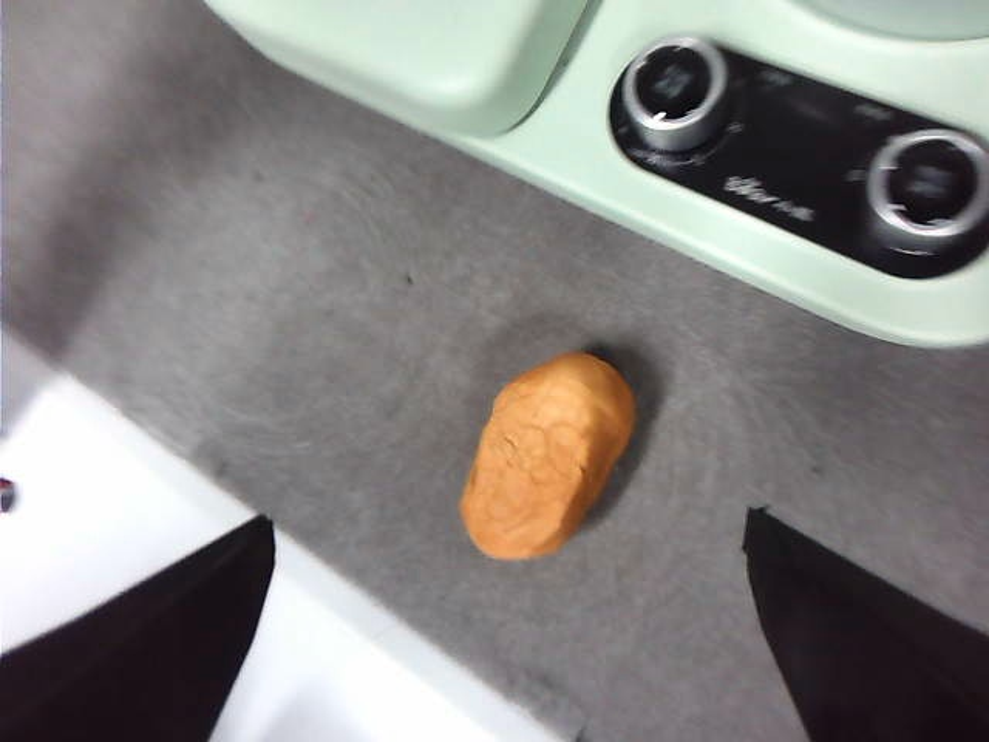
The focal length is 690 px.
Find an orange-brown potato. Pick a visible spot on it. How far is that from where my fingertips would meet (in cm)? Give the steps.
Where the fingertips would meet: at (512, 536), depth: about 12.3 cm
Orange-brown potato: at (550, 453), depth: about 26.6 cm
Forward = object depth - fingertip depth = 26.6 - 12.3 = 14.3 cm
Right of the fingertips: about 1.6 cm
Down from the fingertips: about 0.3 cm
Straight-line distance = sqrt(forward^2 + right^2 + down^2) = sqrt(14.3^2 + 1.6^2 + 0.3^2) = 14.4 cm
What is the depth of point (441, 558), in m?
0.325
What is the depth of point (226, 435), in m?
0.368
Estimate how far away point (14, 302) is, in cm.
42.5
